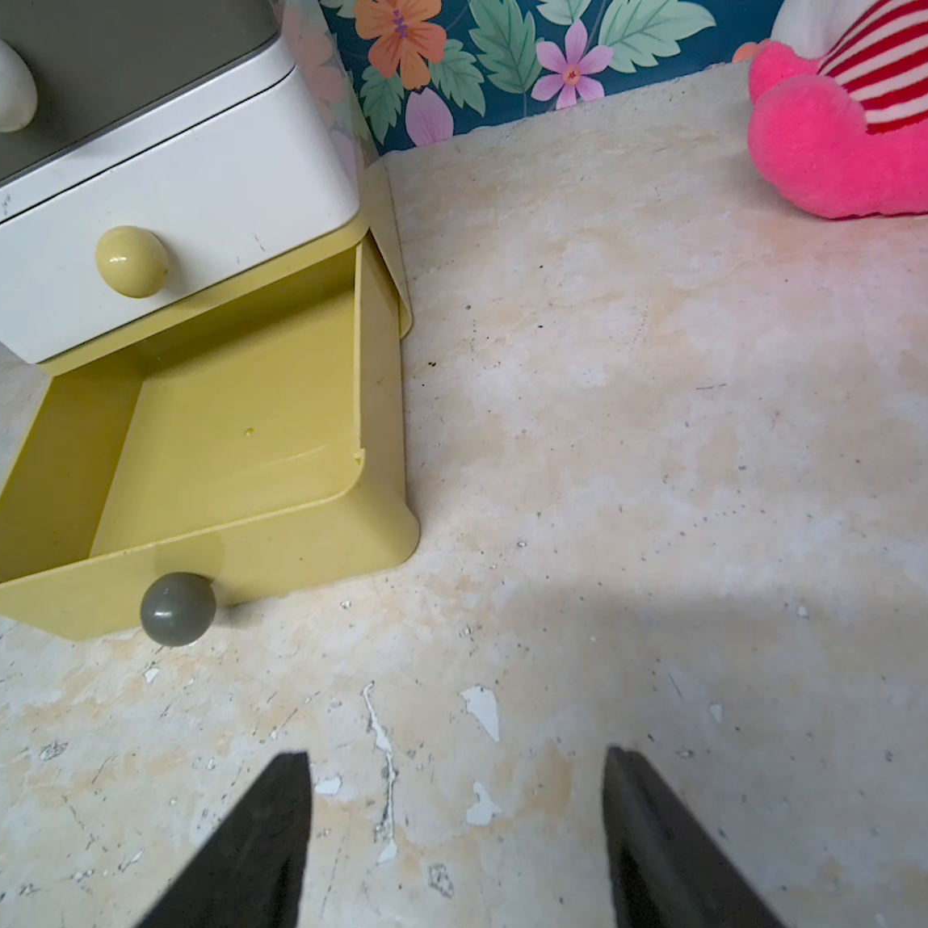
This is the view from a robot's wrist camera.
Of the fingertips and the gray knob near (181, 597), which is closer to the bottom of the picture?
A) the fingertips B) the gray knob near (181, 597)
A) the fingertips
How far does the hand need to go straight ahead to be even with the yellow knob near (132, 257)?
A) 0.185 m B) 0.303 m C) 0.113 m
A) 0.185 m
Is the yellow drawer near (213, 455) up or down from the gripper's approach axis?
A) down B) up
A) down
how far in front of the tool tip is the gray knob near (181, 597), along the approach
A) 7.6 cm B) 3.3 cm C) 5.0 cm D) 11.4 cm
D) 11.4 cm
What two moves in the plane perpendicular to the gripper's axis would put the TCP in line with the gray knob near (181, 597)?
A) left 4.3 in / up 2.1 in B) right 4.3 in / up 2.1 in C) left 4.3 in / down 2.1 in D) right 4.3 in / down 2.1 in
C) left 4.3 in / down 2.1 in
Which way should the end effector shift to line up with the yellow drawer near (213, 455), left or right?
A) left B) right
A) left
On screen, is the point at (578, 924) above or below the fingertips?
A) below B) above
A) below
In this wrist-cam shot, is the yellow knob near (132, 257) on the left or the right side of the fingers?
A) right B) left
B) left
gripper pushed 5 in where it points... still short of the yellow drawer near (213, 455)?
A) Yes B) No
A) Yes
